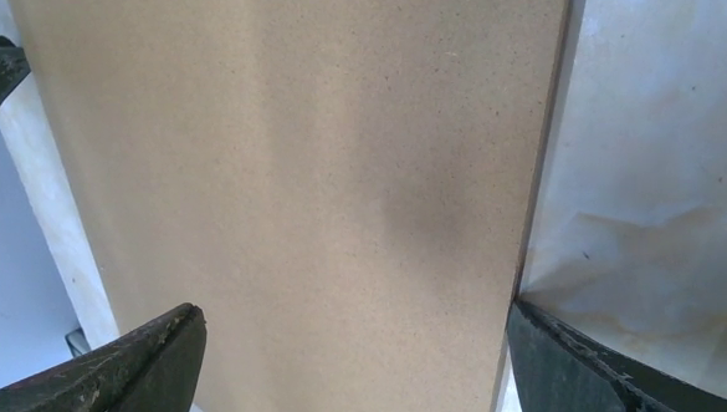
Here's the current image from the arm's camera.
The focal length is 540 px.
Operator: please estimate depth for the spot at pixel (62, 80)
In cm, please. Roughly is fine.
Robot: about 30 centimeters
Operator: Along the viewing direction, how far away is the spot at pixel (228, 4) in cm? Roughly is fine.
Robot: about 18 centimeters
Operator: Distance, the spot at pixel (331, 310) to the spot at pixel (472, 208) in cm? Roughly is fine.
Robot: about 9 centimeters
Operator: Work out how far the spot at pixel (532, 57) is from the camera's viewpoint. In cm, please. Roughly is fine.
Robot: about 12 centimeters
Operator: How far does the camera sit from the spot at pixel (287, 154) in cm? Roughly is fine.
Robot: about 19 centimeters
